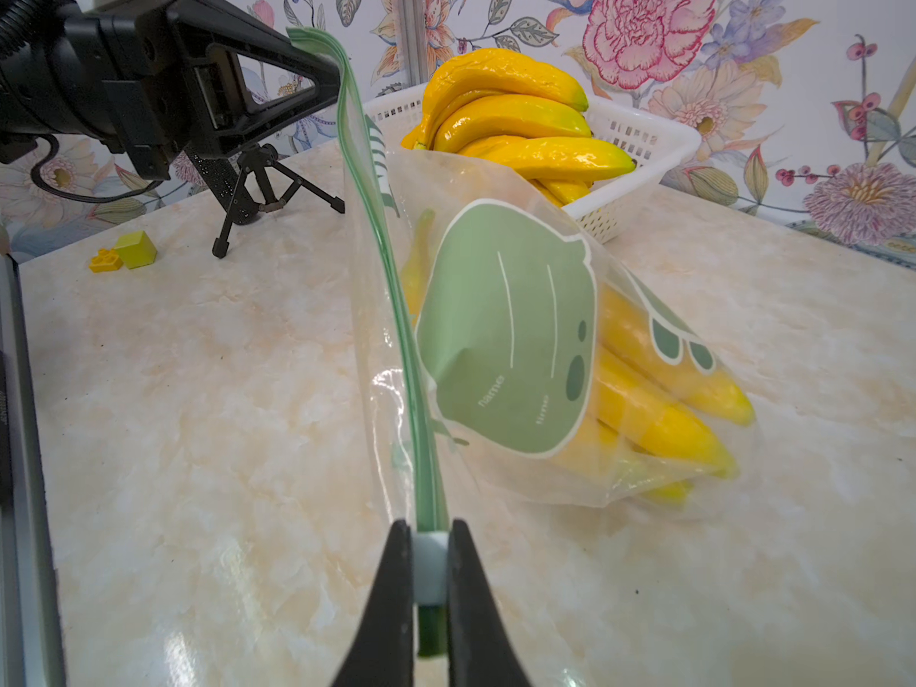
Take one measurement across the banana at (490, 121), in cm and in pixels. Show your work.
True size ≈ 15.8 cm
Opposite edges: (440, 127), (578, 113)
Size in the image = √((578 − 440)² + (127 − 113)²) = 139 px
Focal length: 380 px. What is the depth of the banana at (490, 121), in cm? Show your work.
Depth = focal length × true size / size in the image = 380 × 15.8 / 139 = 43.2 cm
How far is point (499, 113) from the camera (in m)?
0.426
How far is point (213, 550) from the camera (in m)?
0.261
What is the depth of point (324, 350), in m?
0.372
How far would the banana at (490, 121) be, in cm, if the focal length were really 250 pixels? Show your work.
Depth = focal length × true size / size in the image = 250 × 15.8 / 139 = 28.4 cm
